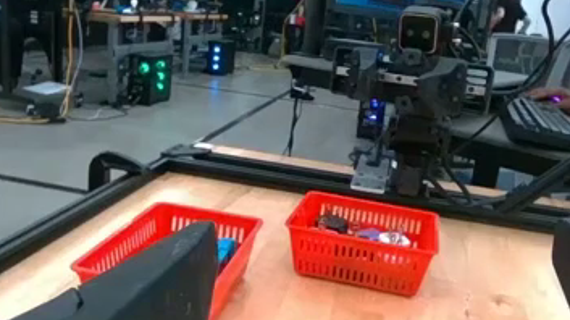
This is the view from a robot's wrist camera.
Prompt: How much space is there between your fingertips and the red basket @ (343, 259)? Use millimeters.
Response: 424 millimeters

